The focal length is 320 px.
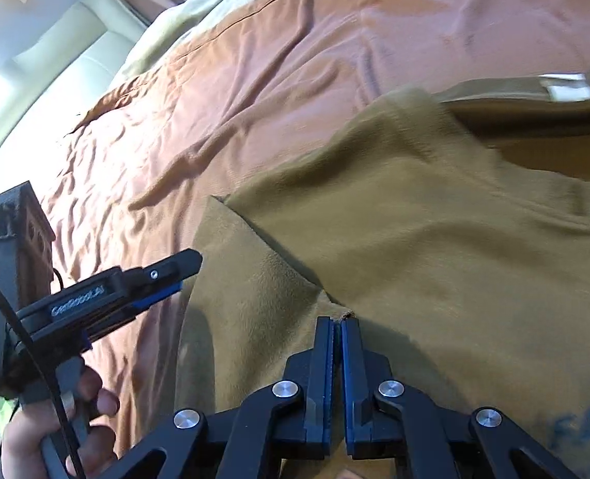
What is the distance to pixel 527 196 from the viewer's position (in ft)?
0.369

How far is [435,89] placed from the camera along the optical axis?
6.05 inches

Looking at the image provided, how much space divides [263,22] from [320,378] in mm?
450

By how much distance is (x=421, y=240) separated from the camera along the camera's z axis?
13.1 centimetres

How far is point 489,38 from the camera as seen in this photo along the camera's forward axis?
0.146 m

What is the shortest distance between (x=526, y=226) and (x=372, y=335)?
3.07 inches

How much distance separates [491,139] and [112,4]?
1.613 m

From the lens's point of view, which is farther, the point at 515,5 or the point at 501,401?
the point at 515,5

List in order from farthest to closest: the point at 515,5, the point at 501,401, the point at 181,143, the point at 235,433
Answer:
the point at 181,143, the point at 515,5, the point at 501,401, the point at 235,433

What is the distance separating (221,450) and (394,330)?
0.275 ft

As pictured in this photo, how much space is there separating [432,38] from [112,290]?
25.3cm

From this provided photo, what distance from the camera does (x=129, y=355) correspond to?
0.205 meters

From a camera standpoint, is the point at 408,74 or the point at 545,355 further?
the point at 408,74

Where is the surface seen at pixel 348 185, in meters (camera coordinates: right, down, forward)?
(0.027, -0.028, 0.165)

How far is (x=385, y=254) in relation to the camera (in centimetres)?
13.8

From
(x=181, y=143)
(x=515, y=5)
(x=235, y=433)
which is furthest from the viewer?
(x=181, y=143)

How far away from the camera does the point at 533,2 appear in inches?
5.35

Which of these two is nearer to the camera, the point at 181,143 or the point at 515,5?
the point at 515,5

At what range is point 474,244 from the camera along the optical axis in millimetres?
119

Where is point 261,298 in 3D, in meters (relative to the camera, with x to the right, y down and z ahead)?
(-0.016, 0.028, 0.154)

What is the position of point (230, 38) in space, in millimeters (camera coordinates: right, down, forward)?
(-104, -295, 418)

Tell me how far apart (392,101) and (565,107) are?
0.085 meters

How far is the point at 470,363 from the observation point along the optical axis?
0.103 m
